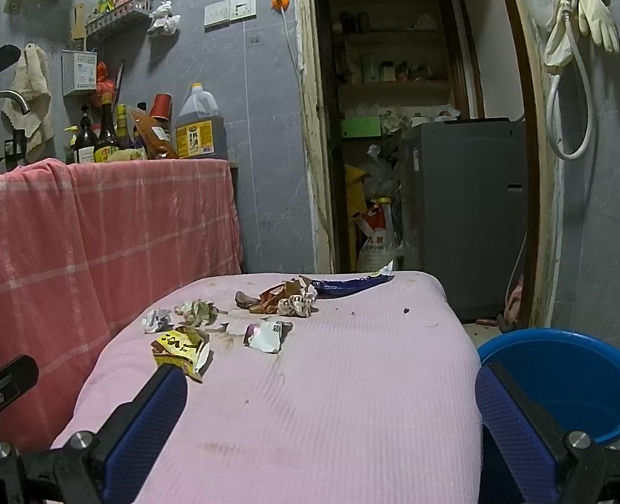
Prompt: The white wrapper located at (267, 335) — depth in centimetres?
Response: 33.6 centimeters

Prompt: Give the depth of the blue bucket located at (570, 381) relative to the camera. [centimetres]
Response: 38.8 centimeters

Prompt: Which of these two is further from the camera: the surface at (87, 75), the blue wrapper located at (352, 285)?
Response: the surface at (87, 75)

